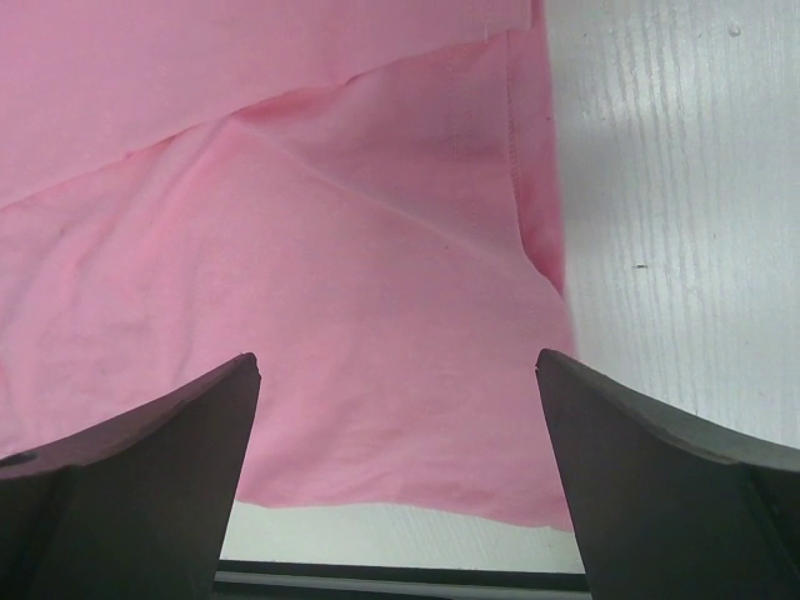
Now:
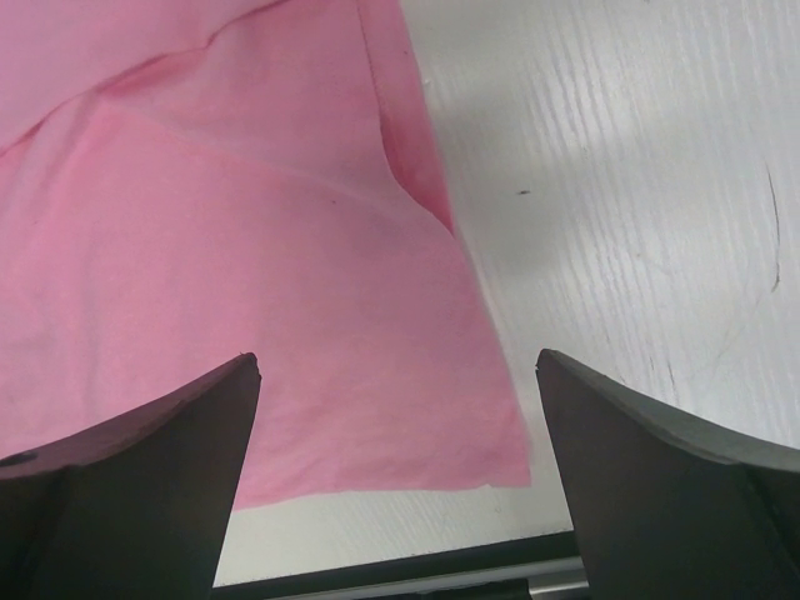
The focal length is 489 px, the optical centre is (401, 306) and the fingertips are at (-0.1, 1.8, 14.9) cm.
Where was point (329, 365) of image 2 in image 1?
[412, 393]
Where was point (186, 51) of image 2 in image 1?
[324, 88]
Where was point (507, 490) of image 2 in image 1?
[565, 533]
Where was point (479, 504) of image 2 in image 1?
[534, 538]
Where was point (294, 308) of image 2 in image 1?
[387, 337]
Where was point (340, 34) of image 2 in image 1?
[484, 91]
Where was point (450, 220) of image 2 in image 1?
[561, 283]
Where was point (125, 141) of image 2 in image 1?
[249, 161]
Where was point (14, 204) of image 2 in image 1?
[136, 203]
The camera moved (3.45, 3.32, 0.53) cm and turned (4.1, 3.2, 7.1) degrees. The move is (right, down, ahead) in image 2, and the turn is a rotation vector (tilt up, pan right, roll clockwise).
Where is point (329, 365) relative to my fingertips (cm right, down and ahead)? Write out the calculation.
In image 1: (412, 393)
Lens distortion: small
Corrected for the turn = (412, 393) rotated by (-4.1, -3.2, -7.1) degrees = (398, 429)
Shift in x = 398 - 329 = 69 px
Pixels from centre = 398 - 401 = -3 px
Depth = (focal length * move right - pixels from centre * move ahead) / shift = (489 * 3.45 - (-3) * 0.53) / 69 = (1687.05 - (-1.59)) / 69 = 1688.64 / 69 = 24.5 cm
Right of the camera = (x - centre x) * depth / focal length = (329 - 401) * 24.5 / 489 = -3.6 cm
Down from the camera = (y - centre y) * depth / focal length = (365 - 306) * 24.5 / 489 = 3.0 cm
Offset = (right, down, depth) - fingertips = (-3.6, 3.0, 24.5) - (-0.1, 1.8, 14.9) = (-3.5, 1.2, 9.6) cm
Is that point where the fingertips would close? no
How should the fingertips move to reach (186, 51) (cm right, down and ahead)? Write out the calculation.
In image 1: (324, 88)
Lens distortion: small
Corrected for the turn = (324, 88) rotated by (-4.1, -3.2, -7.1) degrees = (274, 139)
Shift in x = 274 - 186 = 88 px
Pixels from centre = 274 - 401 = -127 px
Depth = (focal length * move right - pixels from centre * move ahead) / shift = (489 * 3.45 - (-127) * 0.53) / 88 = (1687.05 - (-67.31)) / 88 = 1754.36 / 88 = 19.9 cm
Right of the camera ~ -8.9 cm
Down from the camera ~ -10.5 cm
Offset = (right, down, depth) - fingertips = (-8.9, -10.5, 19.9) - (-0.1, 1.8, 14.9) = (-8.8, -12.3, 5.0) cm
Is that point where the fingertips would close? no
